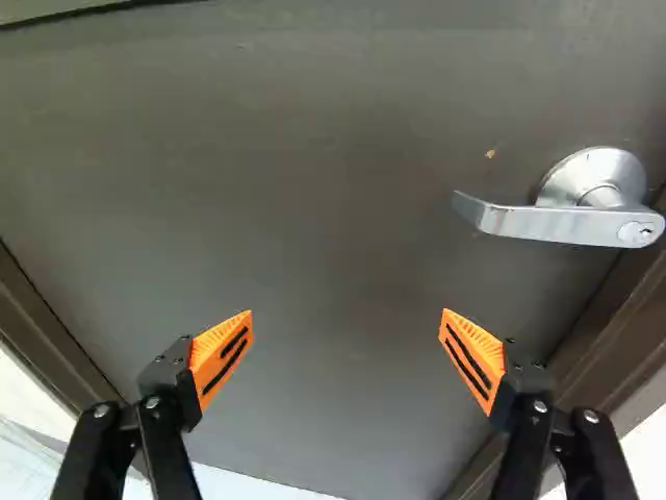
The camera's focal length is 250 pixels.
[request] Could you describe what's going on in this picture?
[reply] A gripper with two orange-tipped fingers is held open in front of a dark door. The door has a shiny metal lever on the right and sits in a brown frame. Bright, pale areas show along the bottom of the view.
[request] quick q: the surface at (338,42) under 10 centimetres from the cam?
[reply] no
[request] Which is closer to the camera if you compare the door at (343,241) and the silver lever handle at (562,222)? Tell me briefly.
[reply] It looks like the silver lever handle is nearer.
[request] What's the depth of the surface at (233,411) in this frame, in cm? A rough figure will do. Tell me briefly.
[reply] It's 55 centimetres away.
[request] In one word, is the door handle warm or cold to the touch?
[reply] Unknown
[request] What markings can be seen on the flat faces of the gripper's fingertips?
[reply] Each fingertip has dark, elongated stripes running along it.
